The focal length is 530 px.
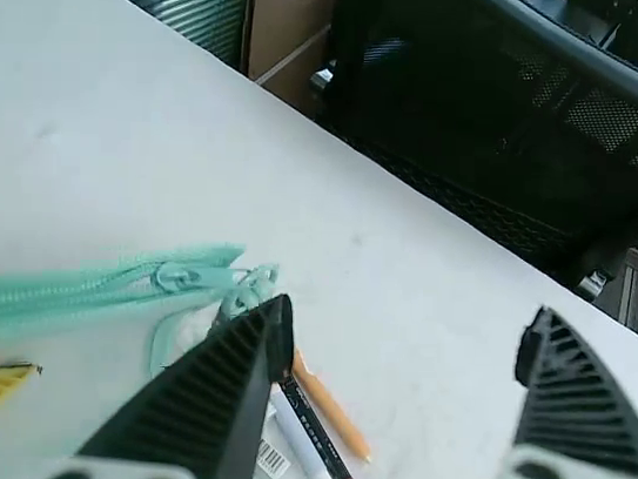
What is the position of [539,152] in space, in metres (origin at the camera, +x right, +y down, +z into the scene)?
(0.243, -0.096, 0.575)

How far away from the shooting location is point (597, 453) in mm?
94

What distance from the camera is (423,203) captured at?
1.727 ft

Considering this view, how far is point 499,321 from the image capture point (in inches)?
18.28

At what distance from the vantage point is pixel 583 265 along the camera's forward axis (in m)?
0.664

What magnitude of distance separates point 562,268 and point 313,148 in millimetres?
391

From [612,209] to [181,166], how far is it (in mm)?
472

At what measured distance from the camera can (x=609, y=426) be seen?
0.099 m

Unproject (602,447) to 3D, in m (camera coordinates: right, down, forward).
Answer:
(0.051, 0.038, 0.095)

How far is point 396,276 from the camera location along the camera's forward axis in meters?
0.460

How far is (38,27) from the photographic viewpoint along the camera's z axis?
0.512 meters

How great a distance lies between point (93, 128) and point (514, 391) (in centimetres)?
41.5

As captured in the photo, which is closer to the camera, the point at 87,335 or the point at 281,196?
the point at 87,335

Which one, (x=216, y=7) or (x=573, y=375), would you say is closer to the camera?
(x=573, y=375)

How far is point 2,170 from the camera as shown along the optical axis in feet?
1.347

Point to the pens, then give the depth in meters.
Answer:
(314, 419), 0.361 meters

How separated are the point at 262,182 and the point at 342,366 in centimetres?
18.4

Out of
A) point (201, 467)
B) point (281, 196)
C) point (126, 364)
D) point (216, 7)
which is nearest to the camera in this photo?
point (201, 467)
